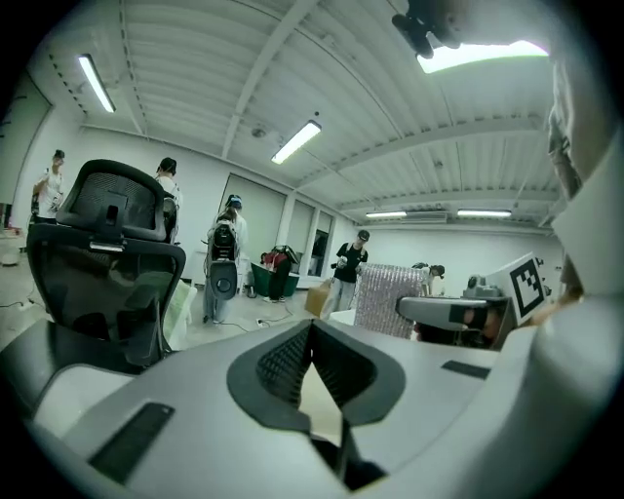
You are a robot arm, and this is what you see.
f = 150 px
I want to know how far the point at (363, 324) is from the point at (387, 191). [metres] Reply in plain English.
A straight line from the point at (363, 324) to the point at (387, 191) would be 3.703 m long.
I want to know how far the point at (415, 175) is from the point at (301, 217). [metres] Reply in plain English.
A straight line from the point at (415, 175) to the point at (301, 217) would be 2.996 m long.
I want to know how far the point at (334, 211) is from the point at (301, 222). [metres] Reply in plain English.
A straight line from the point at (334, 211) to the point at (301, 222) would be 1.321 m long.
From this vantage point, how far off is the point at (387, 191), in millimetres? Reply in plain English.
The point at (387, 191) sits 3117 mm from the camera.
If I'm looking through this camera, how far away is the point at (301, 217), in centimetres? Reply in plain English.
The point at (301, 217) sits 419.8 cm from the camera.
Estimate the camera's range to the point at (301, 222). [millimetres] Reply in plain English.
The distance from the camera to the point at (301, 222) is 4208 mm.
